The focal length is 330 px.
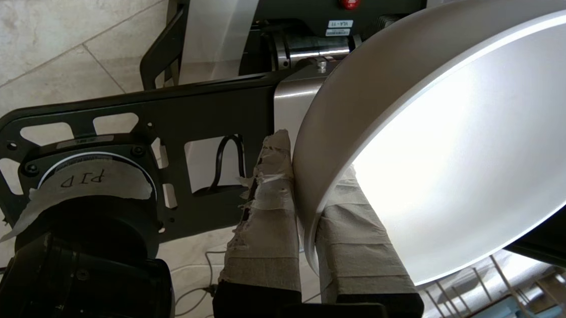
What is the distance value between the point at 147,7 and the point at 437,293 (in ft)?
8.08

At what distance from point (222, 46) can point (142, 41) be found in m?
0.28

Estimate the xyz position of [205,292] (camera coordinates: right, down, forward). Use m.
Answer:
(-0.320, 0.551, 1.329)

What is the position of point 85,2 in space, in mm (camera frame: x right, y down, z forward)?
(-340, -269, 550)

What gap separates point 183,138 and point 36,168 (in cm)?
11.3

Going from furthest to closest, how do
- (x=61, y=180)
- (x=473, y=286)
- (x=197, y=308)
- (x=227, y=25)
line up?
1. (x=473, y=286)
2. (x=197, y=308)
3. (x=227, y=25)
4. (x=61, y=180)

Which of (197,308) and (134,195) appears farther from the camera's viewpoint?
(197,308)

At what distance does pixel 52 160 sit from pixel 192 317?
55.03 inches

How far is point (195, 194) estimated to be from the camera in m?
0.32

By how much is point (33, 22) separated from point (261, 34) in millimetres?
393

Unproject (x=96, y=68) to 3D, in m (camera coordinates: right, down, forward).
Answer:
(-0.367, -0.179, 0.628)

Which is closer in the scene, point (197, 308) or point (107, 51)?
point (107, 51)

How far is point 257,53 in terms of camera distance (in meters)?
0.51

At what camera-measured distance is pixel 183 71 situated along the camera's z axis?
1.542ft

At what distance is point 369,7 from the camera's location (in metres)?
0.48

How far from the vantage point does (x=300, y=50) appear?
542 mm

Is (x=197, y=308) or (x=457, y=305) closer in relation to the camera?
(x=197, y=308)

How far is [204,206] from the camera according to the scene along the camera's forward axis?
329mm

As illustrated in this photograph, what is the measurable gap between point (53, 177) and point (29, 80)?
0.51 meters

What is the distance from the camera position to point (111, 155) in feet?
0.82

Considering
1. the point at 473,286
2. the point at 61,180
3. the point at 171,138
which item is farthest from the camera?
the point at 473,286

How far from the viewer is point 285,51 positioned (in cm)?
53.6

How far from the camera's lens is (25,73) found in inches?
23.17
